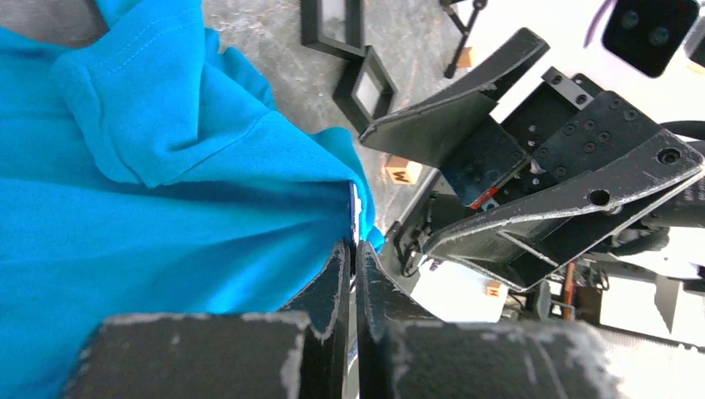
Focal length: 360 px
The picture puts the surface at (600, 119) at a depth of 19.0 cm.
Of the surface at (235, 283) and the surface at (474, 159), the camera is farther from the surface at (474, 159).
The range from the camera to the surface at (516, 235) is 17.6 cm.
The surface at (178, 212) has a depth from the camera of 19.1 cm.
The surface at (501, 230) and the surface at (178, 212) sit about 16.5 cm from each other.
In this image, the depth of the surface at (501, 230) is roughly 16.7 cm.
